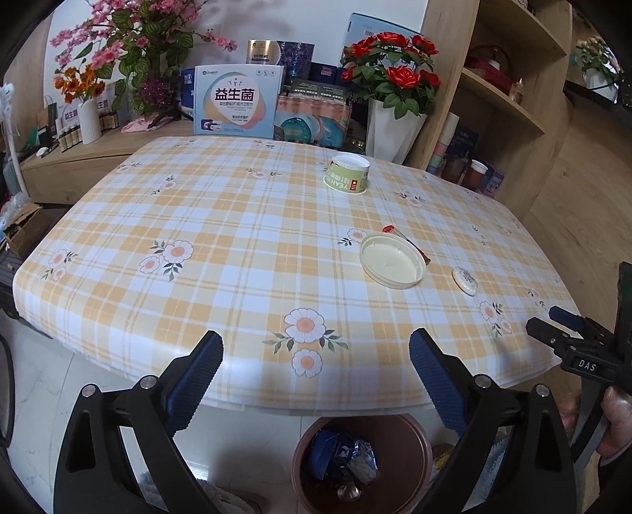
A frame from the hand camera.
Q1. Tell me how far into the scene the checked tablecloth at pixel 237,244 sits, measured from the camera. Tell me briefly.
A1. Looks like 28.5 centimeters.

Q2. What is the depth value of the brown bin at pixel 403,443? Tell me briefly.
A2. Looks like 38.6 centimeters.

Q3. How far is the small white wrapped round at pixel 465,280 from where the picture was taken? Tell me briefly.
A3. That's 30.1 centimeters.

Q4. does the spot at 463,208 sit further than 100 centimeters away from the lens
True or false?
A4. False

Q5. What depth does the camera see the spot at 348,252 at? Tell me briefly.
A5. About 31.5 centimeters from the camera.

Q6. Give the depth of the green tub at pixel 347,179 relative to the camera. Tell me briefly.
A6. Roughly 41.2 centimeters from the viewpoint.

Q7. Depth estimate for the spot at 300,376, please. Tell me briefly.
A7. The depth is 19.4 centimeters.

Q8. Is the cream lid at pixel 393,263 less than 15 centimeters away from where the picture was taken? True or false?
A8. False

